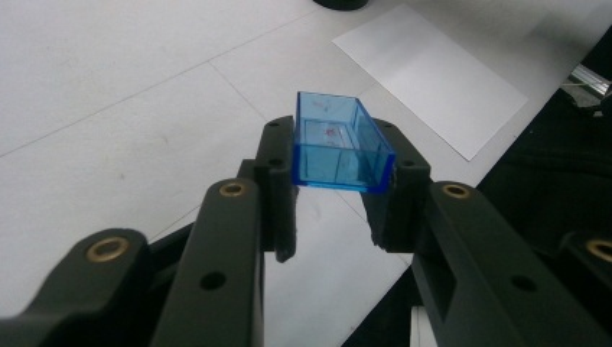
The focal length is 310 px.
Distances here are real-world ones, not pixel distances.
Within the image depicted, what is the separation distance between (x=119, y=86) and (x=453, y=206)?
0.724ft

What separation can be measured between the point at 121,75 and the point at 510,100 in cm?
30.9

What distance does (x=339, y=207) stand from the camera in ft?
0.639

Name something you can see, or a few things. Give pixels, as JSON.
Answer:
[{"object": "clear blue cap", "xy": [339, 148]}]

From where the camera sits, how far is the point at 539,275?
0.054 m

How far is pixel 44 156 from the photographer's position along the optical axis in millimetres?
178

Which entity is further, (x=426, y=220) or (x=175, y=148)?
(x=175, y=148)

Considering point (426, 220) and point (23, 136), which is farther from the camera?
point (23, 136)

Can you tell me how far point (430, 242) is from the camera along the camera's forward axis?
0.270ft

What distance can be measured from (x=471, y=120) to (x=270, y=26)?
0.597ft

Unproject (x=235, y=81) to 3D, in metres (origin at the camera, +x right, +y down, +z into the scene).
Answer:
(-0.050, -0.067, 0.228)

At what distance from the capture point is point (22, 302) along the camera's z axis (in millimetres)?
144

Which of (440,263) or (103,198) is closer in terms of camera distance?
(440,263)

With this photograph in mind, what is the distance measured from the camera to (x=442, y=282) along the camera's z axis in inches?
3.01

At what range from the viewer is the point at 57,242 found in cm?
15.8

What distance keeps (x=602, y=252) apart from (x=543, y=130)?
10.80 inches

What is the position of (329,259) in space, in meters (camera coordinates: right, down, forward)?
(0.014, 0.049, 0.178)

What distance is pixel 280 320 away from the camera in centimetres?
15.9
